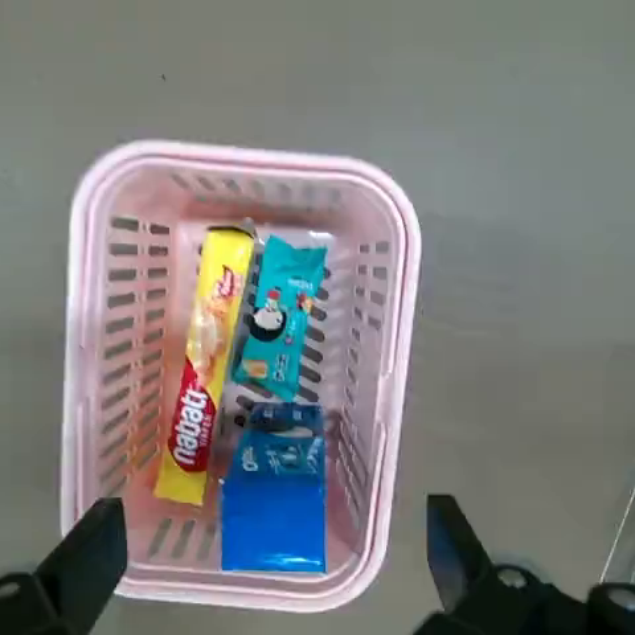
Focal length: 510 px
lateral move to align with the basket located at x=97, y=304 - left by 11.8 centimeters
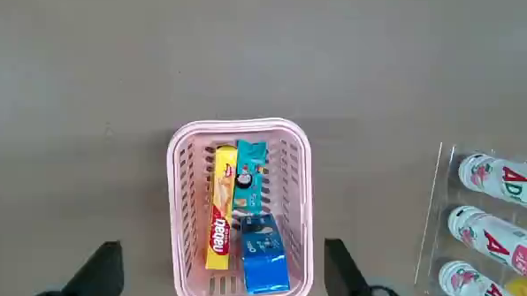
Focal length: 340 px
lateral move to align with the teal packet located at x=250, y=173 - right by 1.6 centimeters
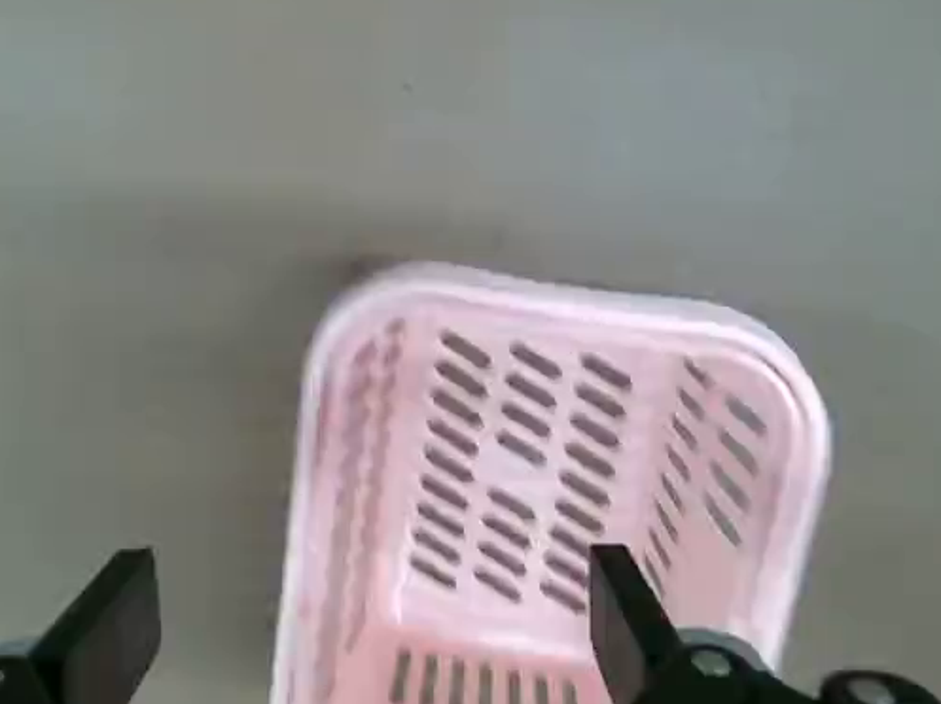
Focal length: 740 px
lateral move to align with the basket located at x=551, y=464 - right by 8.6 centimeters
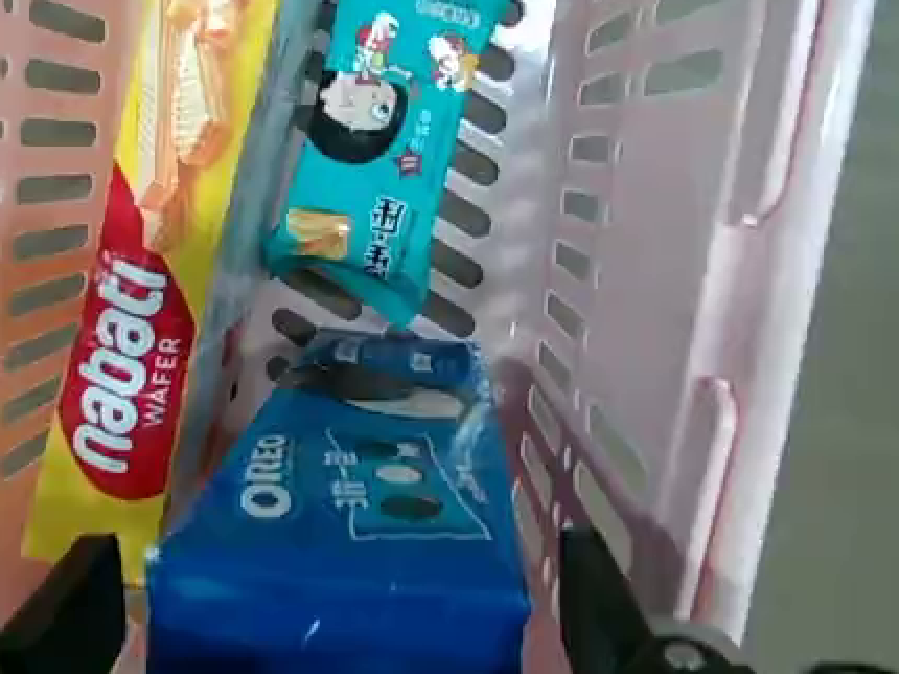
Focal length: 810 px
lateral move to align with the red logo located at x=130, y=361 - left by 5.5 centimeters
